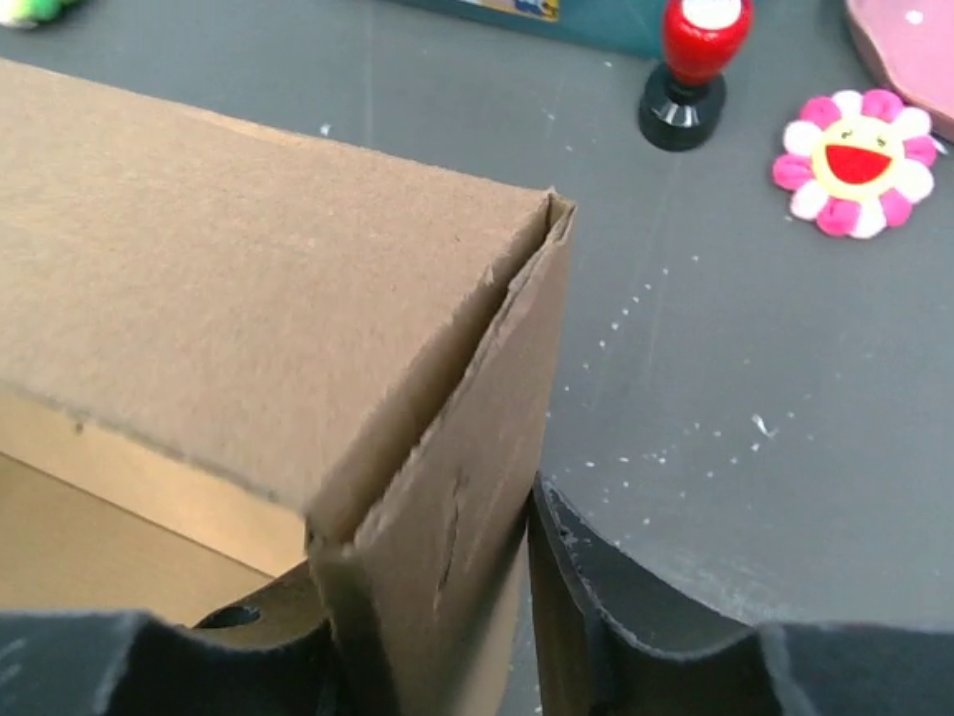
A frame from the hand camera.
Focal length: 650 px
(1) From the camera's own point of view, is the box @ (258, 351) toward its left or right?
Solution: left
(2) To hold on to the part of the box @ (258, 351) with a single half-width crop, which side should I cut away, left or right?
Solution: right
